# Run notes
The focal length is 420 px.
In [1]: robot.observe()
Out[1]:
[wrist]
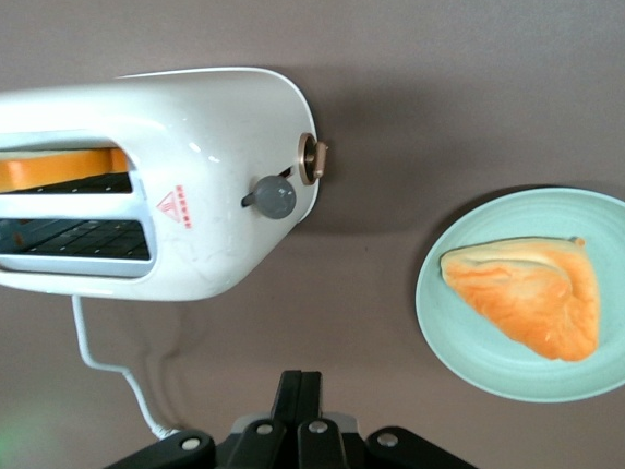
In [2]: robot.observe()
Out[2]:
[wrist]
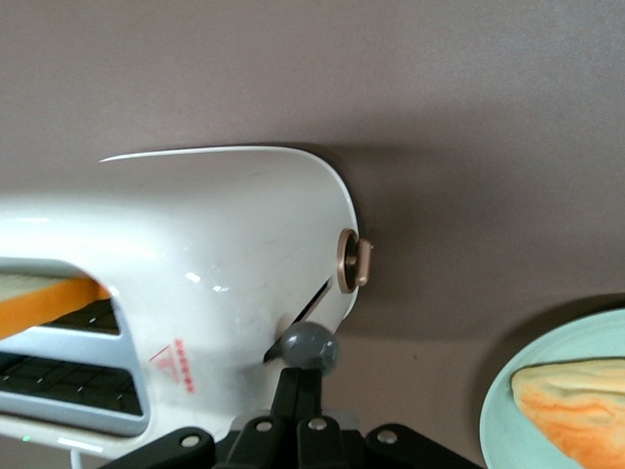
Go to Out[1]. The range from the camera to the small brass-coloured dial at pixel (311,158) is 12.6 in.
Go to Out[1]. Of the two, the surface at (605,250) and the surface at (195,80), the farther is the surface at (605,250).
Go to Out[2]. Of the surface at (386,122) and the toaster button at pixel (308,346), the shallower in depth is the toaster button at pixel (308,346).
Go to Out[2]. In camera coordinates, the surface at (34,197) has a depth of 7.1 in.
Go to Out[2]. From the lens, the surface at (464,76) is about 9.5 in away.
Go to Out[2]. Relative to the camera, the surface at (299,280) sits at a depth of 7.5 in.
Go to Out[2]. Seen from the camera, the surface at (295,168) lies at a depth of 9.7 in.
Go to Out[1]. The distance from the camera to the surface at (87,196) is 9.8 in.
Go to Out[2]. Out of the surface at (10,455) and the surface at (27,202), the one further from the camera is the surface at (10,455).
